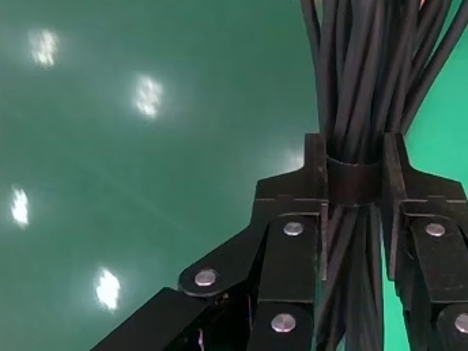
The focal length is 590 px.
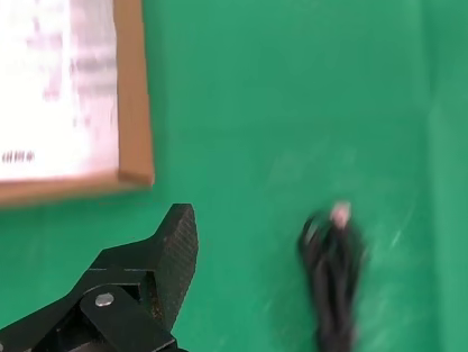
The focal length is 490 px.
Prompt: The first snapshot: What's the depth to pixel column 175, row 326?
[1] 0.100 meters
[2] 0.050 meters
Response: 1

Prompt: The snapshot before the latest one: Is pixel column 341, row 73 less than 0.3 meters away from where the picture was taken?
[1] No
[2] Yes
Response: 2

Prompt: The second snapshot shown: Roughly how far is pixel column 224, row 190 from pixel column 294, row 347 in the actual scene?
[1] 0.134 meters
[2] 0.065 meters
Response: 1

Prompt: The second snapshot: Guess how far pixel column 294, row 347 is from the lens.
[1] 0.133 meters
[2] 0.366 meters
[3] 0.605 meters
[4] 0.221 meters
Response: 2

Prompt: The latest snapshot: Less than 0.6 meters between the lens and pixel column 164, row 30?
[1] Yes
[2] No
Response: 1

